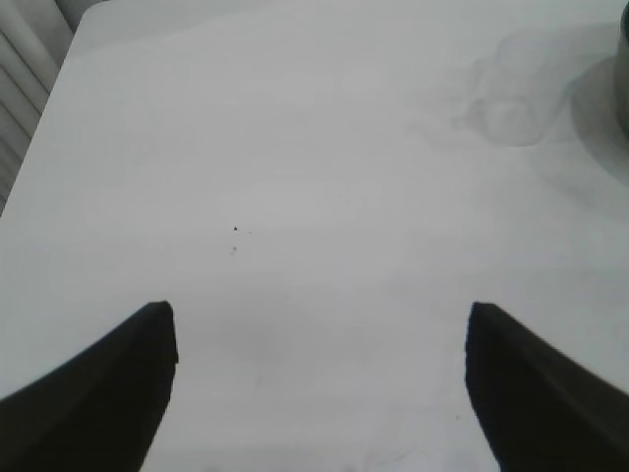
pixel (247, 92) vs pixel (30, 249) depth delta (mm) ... 94
